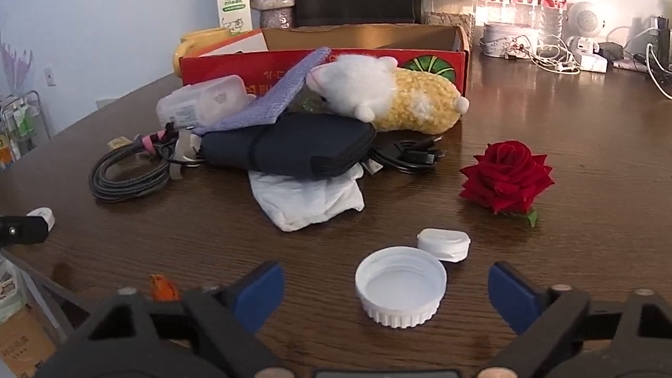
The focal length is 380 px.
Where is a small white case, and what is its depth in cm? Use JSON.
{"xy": [444, 244], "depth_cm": 19.1}
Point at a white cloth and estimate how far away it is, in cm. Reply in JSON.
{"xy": [308, 199], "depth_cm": 23.7}
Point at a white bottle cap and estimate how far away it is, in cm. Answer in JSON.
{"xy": [401, 292], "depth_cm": 16.4}
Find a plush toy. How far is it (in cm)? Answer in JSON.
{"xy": [387, 94], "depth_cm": 27.6}
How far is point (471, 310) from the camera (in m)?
0.172
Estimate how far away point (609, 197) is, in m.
0.253
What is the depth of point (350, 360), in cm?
14.8
